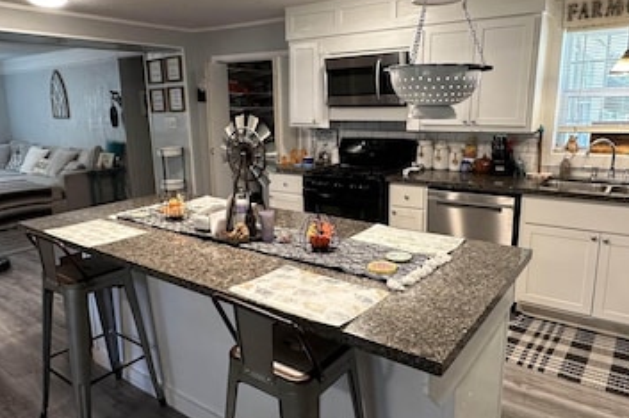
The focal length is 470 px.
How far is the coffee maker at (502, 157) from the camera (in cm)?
362.3
